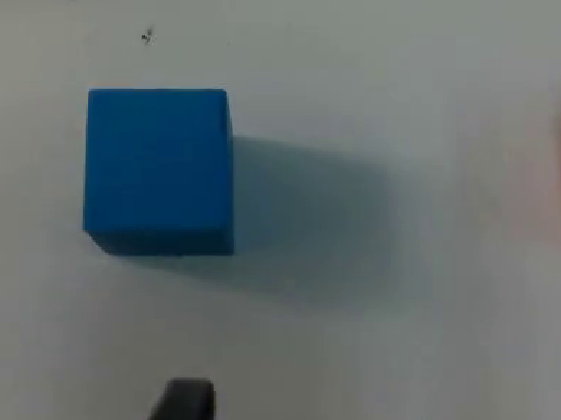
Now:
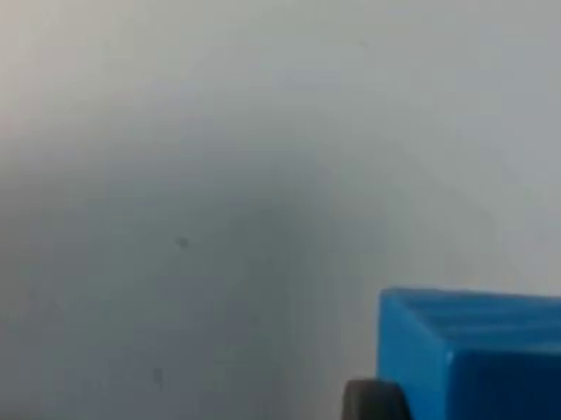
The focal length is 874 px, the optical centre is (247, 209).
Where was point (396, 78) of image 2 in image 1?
out of view
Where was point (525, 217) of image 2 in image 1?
out of view
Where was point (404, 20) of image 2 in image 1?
out of view
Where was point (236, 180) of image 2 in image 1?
out of view
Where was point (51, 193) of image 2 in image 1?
out of view
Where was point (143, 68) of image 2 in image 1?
out of view
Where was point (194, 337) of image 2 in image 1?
out of view
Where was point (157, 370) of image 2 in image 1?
out of view
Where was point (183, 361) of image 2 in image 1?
out of view
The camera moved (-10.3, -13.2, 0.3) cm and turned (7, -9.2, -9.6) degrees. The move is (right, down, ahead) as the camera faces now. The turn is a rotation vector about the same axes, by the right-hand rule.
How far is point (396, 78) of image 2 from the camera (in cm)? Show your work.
Match in image 1: out of view, so can't triangulate
Depth by eye ≈ 45.3 cm
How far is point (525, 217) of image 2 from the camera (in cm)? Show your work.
Match in image 1: out of view, so can't triangulate
Depth by eye ≈ 41.6 cm
